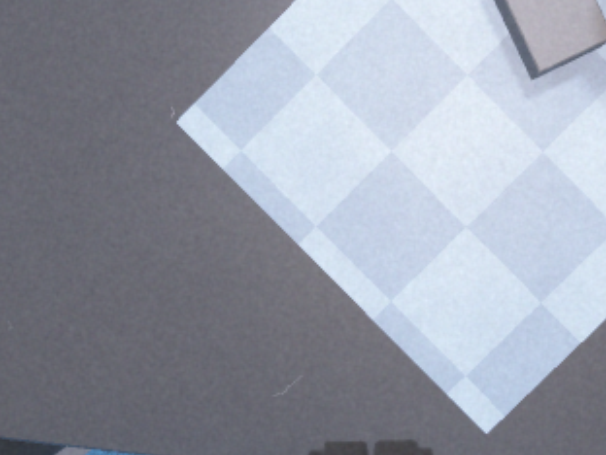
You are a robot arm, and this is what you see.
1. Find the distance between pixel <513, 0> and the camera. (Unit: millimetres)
About 300 millimetres
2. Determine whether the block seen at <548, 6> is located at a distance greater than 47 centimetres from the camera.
No
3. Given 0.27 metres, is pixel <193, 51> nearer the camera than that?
No
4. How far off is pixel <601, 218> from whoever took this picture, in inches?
About 12.8 inches
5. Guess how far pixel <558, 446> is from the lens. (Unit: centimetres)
About 33.7 centimetres
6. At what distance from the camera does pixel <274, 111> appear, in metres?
About 0.349 metres
